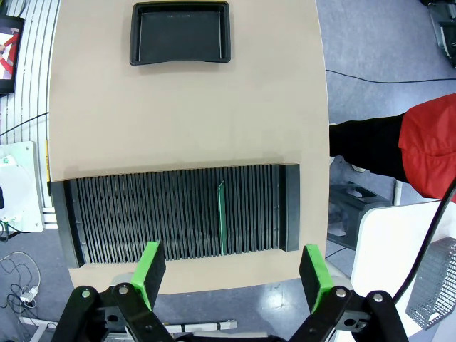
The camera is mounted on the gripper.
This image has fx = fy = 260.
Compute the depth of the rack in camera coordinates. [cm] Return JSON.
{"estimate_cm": 47.5}
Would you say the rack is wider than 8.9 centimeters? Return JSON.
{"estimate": true}
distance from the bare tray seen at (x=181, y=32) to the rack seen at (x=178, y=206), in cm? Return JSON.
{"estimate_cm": 34.9}
